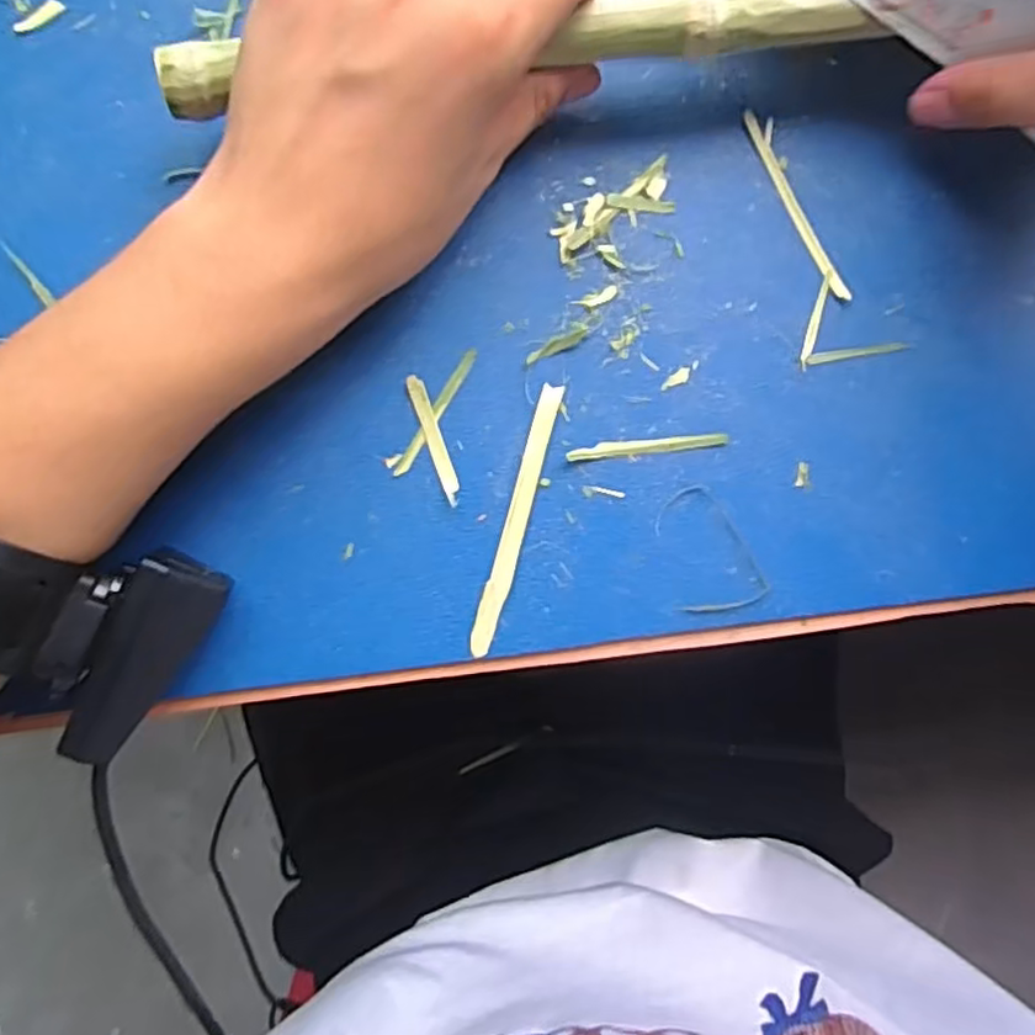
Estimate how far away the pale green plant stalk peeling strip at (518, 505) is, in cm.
29.6
